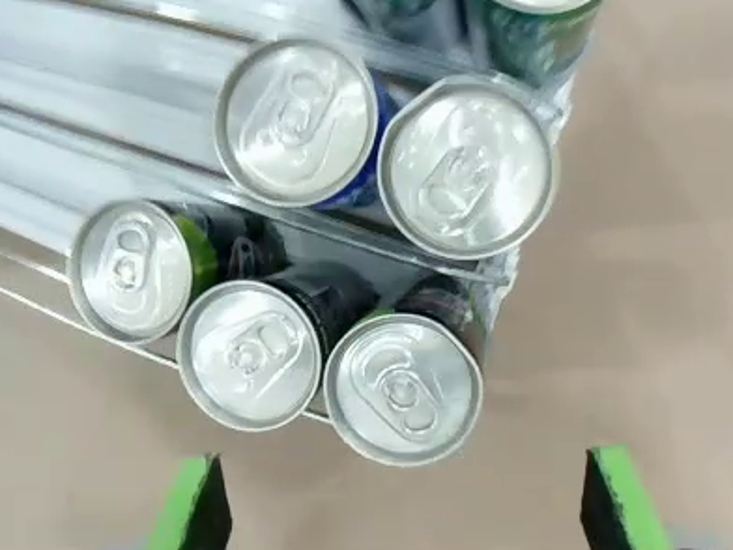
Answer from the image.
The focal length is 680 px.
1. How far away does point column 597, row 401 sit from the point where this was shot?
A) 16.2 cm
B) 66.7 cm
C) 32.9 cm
C
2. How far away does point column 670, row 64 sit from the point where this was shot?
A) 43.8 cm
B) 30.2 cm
B
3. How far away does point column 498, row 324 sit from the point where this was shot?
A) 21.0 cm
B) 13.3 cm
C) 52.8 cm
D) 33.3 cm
D
